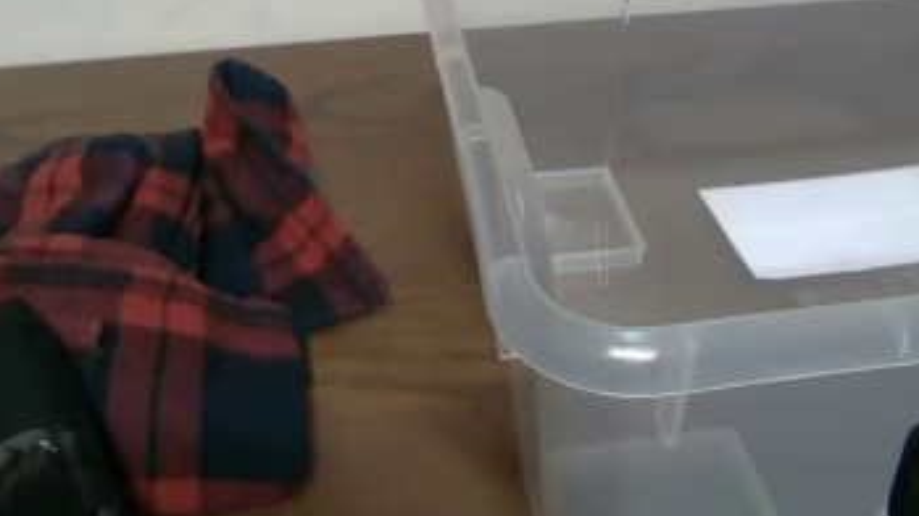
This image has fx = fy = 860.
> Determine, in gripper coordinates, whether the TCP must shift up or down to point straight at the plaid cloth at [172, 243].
down
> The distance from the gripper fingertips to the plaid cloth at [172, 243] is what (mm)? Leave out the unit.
269
